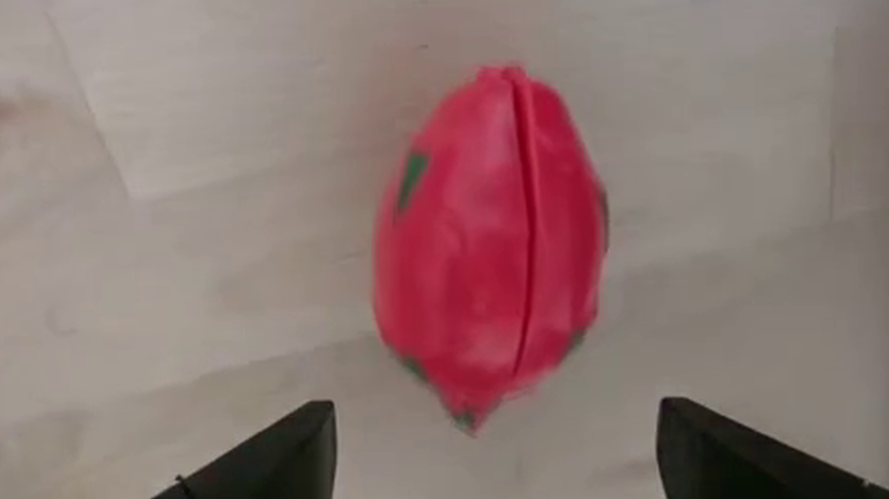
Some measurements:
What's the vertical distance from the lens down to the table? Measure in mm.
156mm.
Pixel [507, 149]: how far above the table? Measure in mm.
40mm.
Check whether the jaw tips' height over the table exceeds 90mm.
Nope.
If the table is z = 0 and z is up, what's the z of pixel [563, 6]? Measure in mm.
0mm.
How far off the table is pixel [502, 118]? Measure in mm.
37mm.
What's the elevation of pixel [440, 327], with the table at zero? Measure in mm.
43mm.
